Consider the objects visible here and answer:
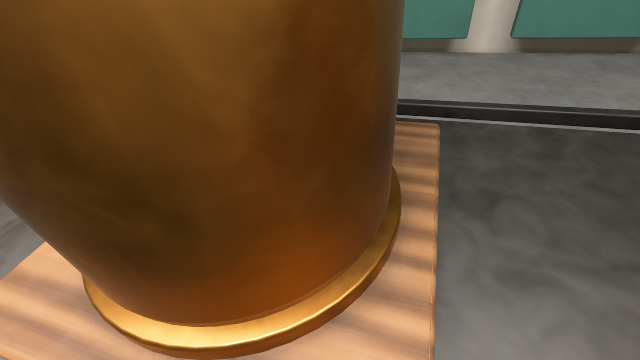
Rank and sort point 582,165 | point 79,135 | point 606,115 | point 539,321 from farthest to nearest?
point 606,115
point 582,165
point 539,321
point 79,135

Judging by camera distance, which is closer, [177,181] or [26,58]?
[26,58]

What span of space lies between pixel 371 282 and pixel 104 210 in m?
0.243

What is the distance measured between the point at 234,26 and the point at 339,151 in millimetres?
100

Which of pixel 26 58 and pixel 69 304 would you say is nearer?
pixel 26 58

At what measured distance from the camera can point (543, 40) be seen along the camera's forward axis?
2790 mm

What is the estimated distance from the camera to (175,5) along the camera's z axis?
11.2 centimetres

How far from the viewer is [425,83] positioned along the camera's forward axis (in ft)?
8.533

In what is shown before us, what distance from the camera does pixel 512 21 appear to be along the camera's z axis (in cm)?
276.6

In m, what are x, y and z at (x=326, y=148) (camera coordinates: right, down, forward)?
(0.004, -0.020, 0.189)

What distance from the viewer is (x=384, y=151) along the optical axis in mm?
259

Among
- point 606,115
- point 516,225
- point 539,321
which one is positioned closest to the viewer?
point 539,321

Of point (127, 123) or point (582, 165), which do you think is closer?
point (127, 123)

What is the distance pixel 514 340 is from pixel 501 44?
336.7cm

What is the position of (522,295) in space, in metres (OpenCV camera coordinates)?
(0.228, 0.130, 0.340)

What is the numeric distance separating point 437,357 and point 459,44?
3.365m

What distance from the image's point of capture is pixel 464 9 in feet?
8.555

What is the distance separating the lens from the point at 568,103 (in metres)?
2.149

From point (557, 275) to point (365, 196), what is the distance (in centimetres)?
27.7

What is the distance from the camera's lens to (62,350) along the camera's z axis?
29.2 centimetres

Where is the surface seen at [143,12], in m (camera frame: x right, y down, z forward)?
(-0.064, -0.061, 0.110)

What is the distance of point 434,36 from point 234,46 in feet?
10.398

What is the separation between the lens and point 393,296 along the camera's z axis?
11.86 inches
